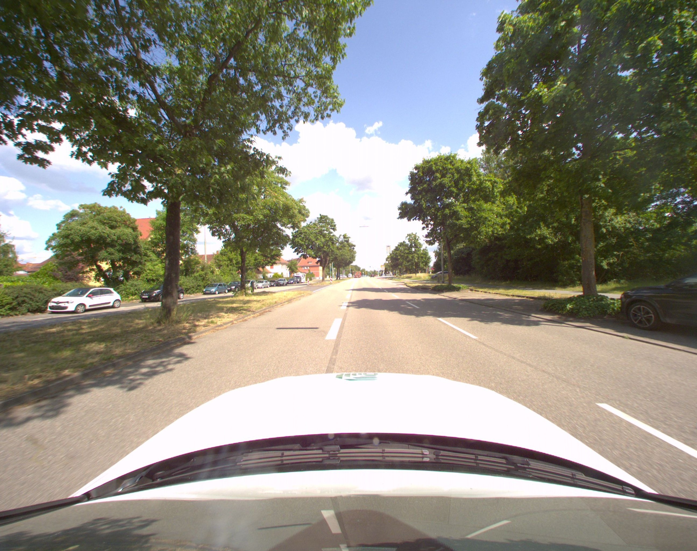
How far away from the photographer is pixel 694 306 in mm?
5596

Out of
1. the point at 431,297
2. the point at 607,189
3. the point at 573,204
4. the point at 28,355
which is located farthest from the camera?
the point at 431,297

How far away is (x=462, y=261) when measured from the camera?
152 ft

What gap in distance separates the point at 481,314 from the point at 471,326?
2.67 meters

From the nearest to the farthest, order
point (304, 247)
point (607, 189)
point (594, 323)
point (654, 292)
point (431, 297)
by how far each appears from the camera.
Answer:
1. point (654, 292)
2. point (594, 323)
3. point (607, 189)
4. point (431, 297)
5. point (304, 247)

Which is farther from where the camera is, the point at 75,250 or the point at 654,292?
the point at 75,250

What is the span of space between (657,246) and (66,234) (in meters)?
42.7

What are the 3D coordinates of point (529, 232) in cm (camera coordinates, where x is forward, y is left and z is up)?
(1961, -1328, 304)

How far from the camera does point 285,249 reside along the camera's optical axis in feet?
70.4

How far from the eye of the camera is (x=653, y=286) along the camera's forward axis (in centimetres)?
645

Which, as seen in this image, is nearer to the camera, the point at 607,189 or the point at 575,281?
the point at 607,189

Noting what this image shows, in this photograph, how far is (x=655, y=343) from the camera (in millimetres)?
5566

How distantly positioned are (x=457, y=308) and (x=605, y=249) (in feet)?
51.3

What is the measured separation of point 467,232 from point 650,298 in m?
14.2

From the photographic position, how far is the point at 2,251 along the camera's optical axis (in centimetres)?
1532

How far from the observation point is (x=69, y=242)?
2021 centimetres

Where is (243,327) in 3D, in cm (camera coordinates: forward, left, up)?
(839, 355, -170)

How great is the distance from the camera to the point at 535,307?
36.2 ft

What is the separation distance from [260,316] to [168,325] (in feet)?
11.6

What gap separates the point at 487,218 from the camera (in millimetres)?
19130

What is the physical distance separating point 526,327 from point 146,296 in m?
27.1

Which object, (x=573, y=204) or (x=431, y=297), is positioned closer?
(x=573, y=204)

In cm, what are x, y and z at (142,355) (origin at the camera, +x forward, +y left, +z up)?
(511, 414, -157)
